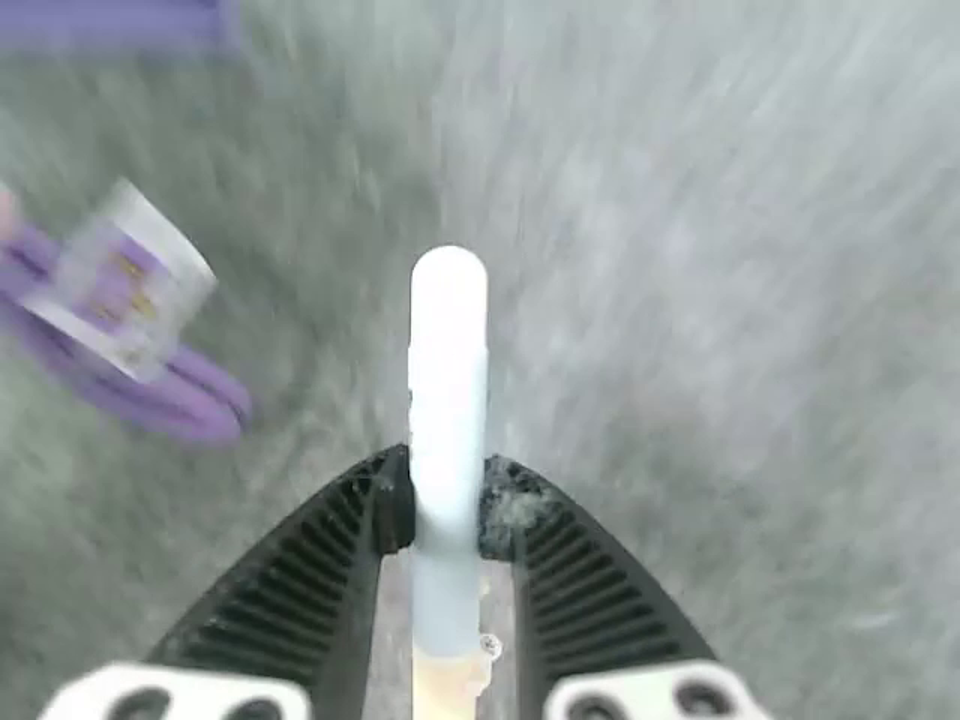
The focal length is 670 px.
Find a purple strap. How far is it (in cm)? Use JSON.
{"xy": [143, 390], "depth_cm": 20.2}
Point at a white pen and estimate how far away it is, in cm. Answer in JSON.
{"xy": [447, 390], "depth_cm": 11.2}
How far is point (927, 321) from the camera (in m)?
0.22
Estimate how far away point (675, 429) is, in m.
0.21
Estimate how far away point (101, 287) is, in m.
0.20
